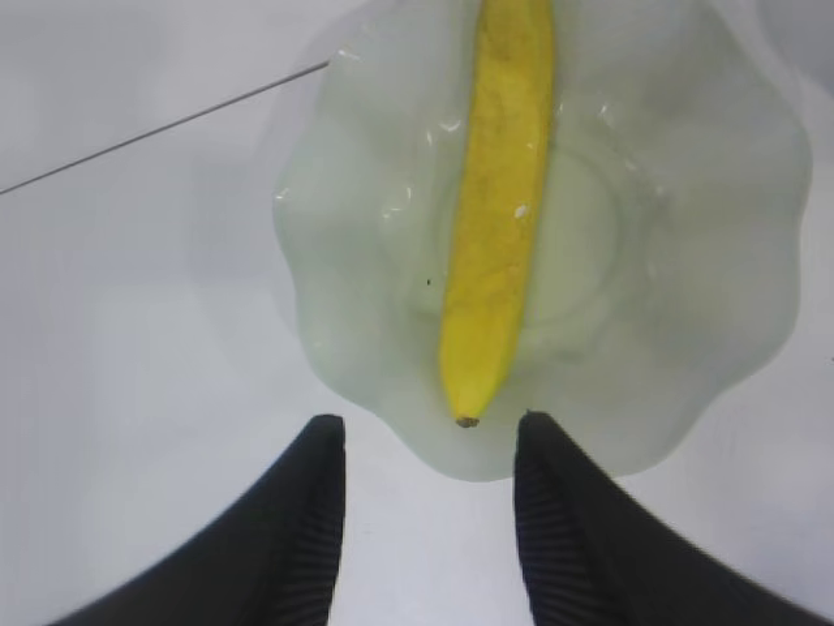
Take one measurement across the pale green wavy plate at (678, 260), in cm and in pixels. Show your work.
Real size: about 21.3 cm
Opposite edges: (279, 240), (799, 240)
Apparent size = 799 - 279 = 520 px
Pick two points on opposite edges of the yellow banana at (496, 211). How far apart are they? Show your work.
Real size: about 3.7 cm
Opposite edges: (458, 207), (538, 217)
Apparent size = sqrt((538 - 458)^2 + (217 - 207)^2) = 81 px
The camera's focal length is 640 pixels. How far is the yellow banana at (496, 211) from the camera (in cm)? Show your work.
Depth = focal length * real size / apparent size = 640 * 3.7 / 81 = 29.2 cm
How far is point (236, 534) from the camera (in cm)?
7.9
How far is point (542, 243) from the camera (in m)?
0.31
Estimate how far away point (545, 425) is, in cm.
11.1
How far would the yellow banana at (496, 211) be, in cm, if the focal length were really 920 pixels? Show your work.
Depth = focal length * real size / apparent size = 920 * 3.7 / 81 = 42.0 cm
